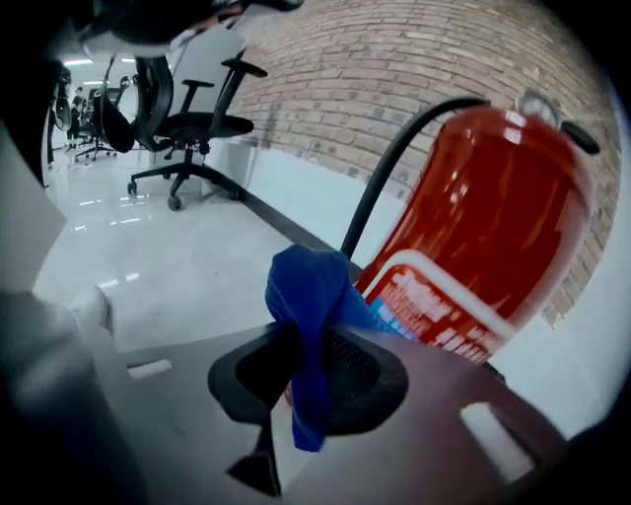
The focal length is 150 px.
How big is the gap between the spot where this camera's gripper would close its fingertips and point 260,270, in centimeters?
37.0

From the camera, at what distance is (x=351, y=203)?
19.39 inches

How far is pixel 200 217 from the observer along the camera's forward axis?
545 millimetres

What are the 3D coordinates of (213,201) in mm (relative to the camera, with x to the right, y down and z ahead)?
(-540, -249, 706)

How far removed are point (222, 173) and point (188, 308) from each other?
1.03m

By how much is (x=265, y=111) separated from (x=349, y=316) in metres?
1.05

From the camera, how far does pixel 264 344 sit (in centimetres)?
6.7

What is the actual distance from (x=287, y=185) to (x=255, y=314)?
1.734 ft

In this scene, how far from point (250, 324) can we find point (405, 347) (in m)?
0.32

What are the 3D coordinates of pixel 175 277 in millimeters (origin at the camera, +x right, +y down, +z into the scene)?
(-344, 76, 293)

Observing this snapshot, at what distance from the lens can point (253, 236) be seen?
586 mm

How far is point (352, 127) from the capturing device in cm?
44.4

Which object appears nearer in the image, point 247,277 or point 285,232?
point 247,277

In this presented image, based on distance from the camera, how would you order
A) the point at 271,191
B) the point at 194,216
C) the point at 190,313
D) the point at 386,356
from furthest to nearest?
1. the point at 271,191
2. the point at 194,216
3. the point at 190,313
4. the point at 386,356

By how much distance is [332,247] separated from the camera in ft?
1.76

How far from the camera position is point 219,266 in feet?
1.27

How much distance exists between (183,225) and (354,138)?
0.71 metres

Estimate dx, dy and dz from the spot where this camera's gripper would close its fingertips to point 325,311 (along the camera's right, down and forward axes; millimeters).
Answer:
(16, -8, -6)

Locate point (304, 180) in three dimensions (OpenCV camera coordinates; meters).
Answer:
(-0.036, -0.279, 0.584)

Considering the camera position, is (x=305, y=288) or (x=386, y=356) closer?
(x=386, y=356)

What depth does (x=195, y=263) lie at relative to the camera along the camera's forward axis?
1.170ft

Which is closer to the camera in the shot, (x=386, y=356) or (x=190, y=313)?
(x=386, y=356)

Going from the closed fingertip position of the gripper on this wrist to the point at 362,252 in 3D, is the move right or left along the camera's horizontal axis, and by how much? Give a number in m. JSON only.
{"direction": "right", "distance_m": 0.173}

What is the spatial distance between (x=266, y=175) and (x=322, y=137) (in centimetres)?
33.0

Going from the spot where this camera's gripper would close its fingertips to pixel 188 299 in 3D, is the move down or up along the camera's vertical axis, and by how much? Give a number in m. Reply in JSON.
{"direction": "down", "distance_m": 0.065}

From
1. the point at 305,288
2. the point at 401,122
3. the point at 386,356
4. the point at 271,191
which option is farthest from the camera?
the point at 271,191

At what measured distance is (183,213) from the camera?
518 millimetres
